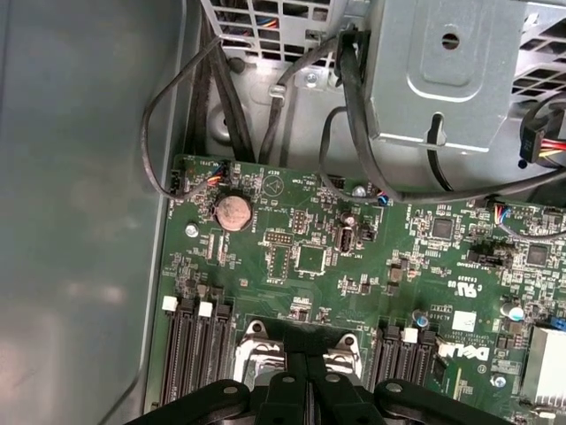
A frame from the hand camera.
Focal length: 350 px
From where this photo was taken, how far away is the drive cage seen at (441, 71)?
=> 120 millimeters
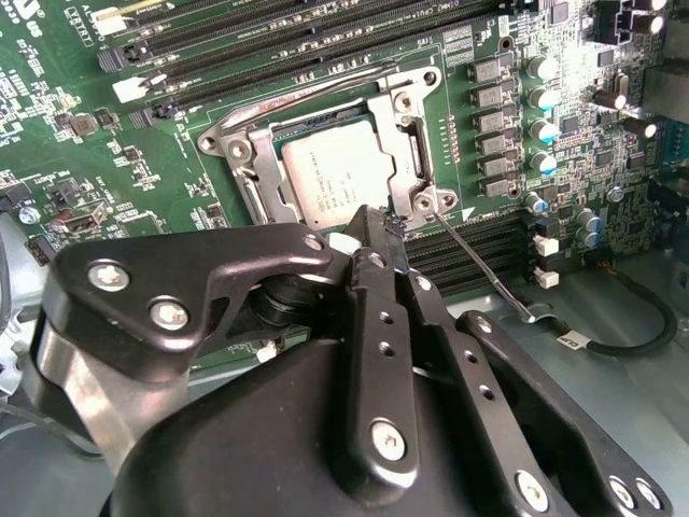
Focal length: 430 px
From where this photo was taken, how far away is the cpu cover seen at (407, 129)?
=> 178 millimeters
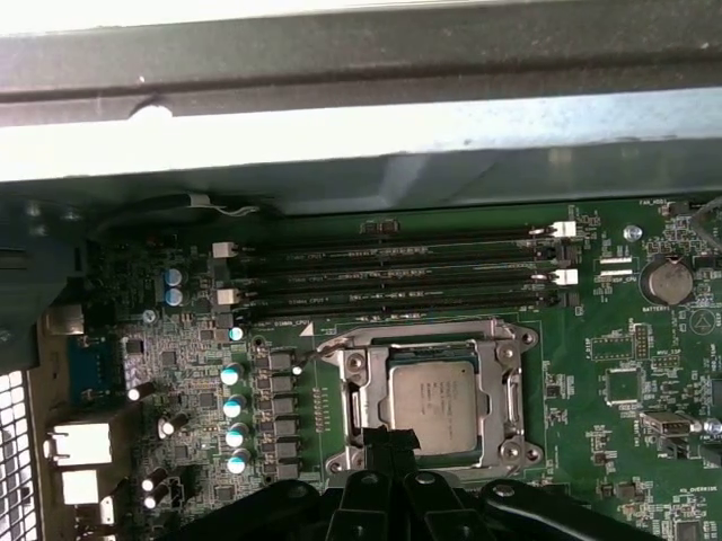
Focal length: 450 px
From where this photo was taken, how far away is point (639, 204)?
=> 209 millimeters
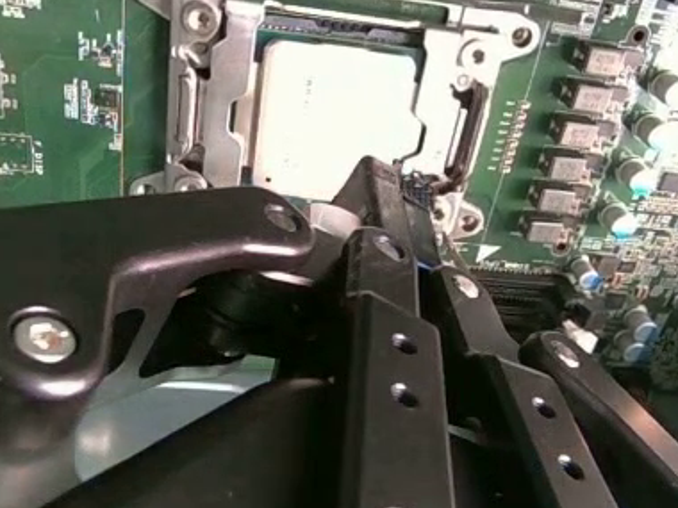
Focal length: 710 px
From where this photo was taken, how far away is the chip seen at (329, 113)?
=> 181 millimeters
